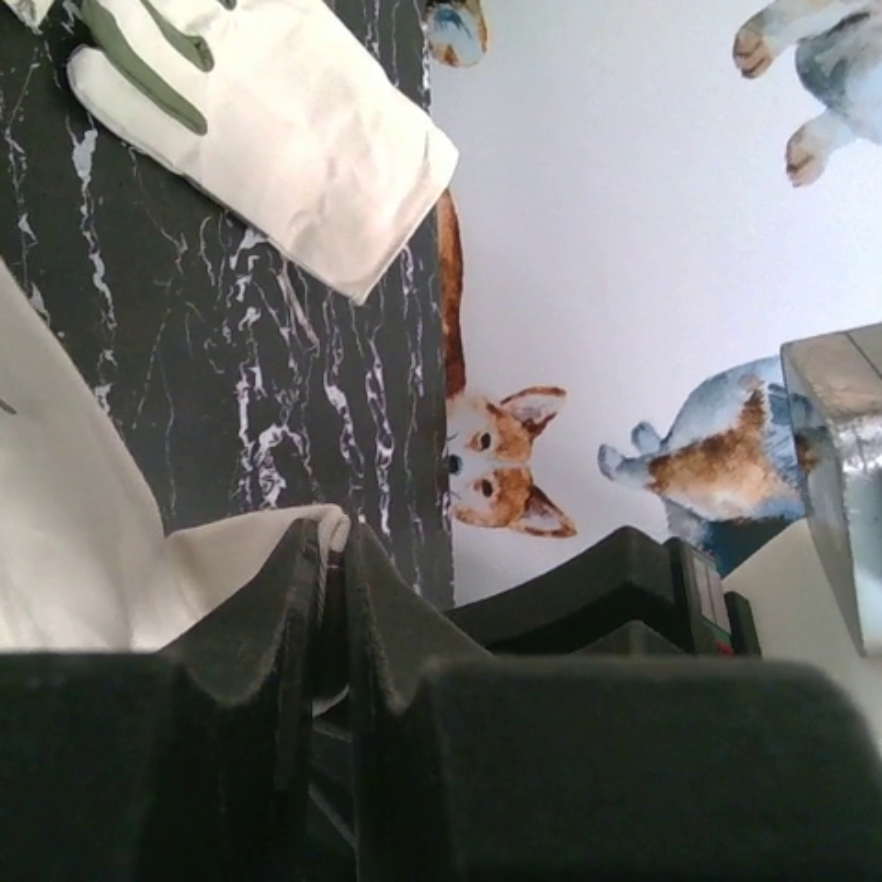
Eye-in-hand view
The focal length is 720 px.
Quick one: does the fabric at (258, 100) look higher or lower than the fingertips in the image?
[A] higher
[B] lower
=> [A]
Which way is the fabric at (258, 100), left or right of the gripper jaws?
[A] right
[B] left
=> [B]
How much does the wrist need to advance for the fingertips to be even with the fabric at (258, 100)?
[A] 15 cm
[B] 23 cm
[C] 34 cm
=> [C]
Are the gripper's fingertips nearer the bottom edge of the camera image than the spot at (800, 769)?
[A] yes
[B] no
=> [B]
